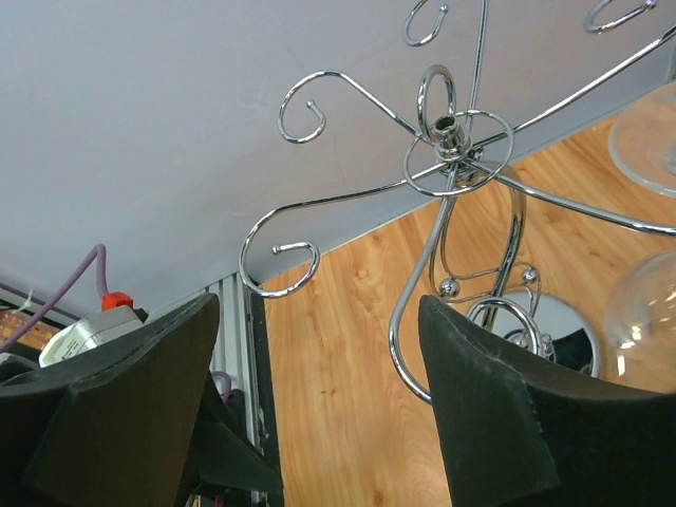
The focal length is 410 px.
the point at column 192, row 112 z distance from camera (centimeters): 49
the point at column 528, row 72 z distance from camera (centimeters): 53
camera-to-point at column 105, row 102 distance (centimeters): 46
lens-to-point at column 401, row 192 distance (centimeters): 63
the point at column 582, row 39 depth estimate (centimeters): 51
